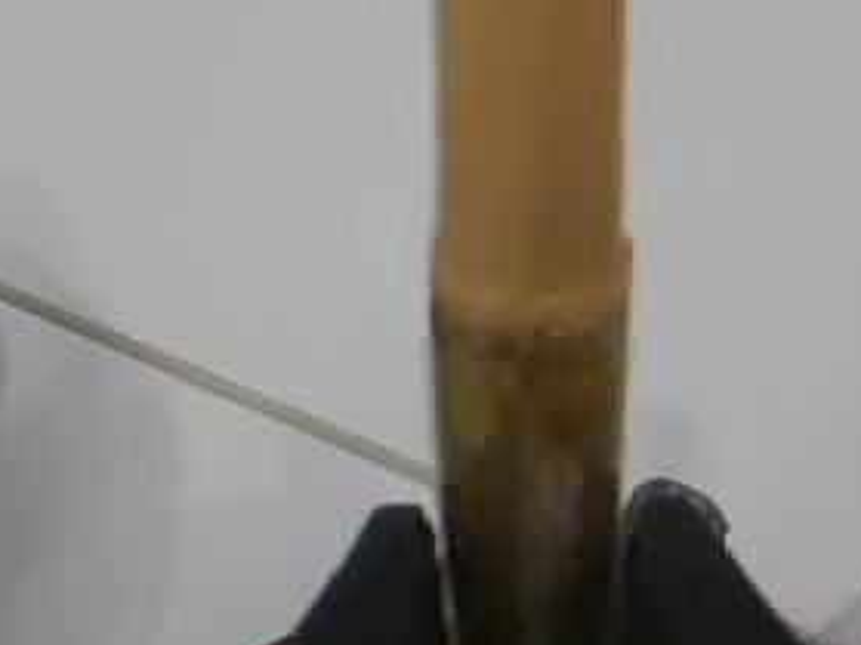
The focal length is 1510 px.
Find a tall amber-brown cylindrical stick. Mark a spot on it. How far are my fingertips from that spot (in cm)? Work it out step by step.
Where the fingertips would meet: at (526, 545), depth ≈ 12.1 cm
Tall amber-brown cylindrical stick: at (532, 10), depth ≈ 9.2 cm
Forward = object depth − fingertip depth = 9.2 − 12.1 = -2.9 cm
Right of the fingertips ≈ 0.1 cm
Down from the fingertips ≈ -3.9 cm
Straight-line distance = √(forward² + right² + down²) = √((-2.9)² + 0.1² + (-3.9)²) = 4.9 cm
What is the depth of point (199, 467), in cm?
33.6
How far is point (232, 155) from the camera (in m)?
0.42
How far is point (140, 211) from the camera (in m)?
0.40
